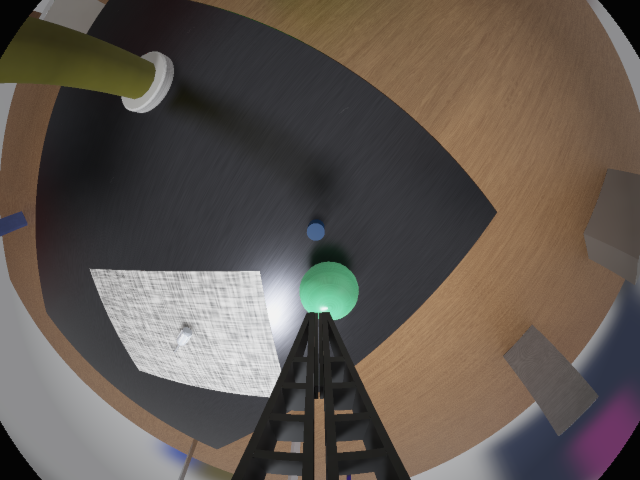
(1) What left-right and up-down translation of the end effector aligns it with the screwdriver at (183, 337), leaving depth alone, in inches? Count right and down as positive.
Solution: [-8.7, +7.3]
(2) Would moving the gripper 6 inches in its pointing direction leave it still before the ball at (329, 289)? Return a boolean.
Solution: False
(3) If the end effector wanted to touch pixel (301, 172), how should it shift along each of its own axes, in inches? Count right and down and forward as positive.
Solution: [-0.7, -2.2, +7.0]
(4) left or right for pixel (395, 202)
Solution: right
(5) Which way should I jog the tool to line it up with the ball at (329, 289), left or right?
Solution: right
(6) Please report the up or down distance, in the wrist camera image, between the gripper's pointing line and pixel (154, 208). (in inches) Positive means down.
Solution: -0.9
(7) State the lateral offset of pixel (154, 208) with respect to the gripper tips. (in inches) Count right as positive.
Solution: -9.0
